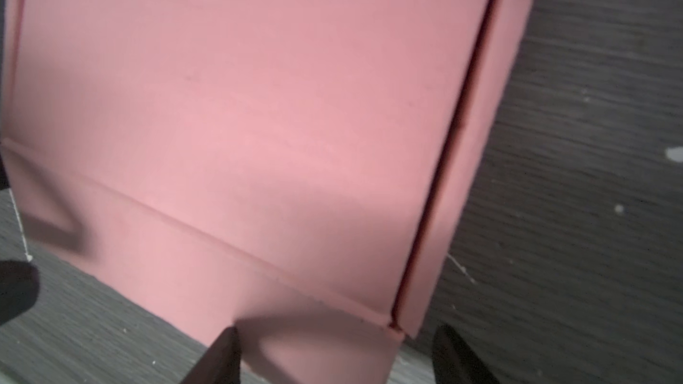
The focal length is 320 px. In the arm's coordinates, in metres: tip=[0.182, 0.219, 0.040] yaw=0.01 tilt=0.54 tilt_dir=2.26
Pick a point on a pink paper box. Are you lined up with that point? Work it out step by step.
Pink paper box: pixel (265, 32)
Going straight down, the gripper lands at: (335, 342)
Error right in the picture ≈ -0.013 m
Error up in the picture ≈ 0.081 m
Picture right, in the arm's axes = (cos(yaw), sin(yaw)) = (cos(0.01), sin(0.01)) = (1.000, 0.010)
Picture up, in the arm's axes = (-sin(yaw), cos(yaw)) = (-0.010, 1.000)
Move = error right * picture right + error up * picture up = -0.013 * (1.000, 0.010) + 0.081 * (-0.010, 1.000) = (-0.014, 0.081) m
Target = tip + move = (0.182, 0.219) + (-0.014, 0.081) = (0.168, 0.300) m
Distance to move = sqrt((-0.014)^2 + 0.081^2) = 0.082 m
Lined up (within 0.02 m)? 0.082 >= 0.02, so no
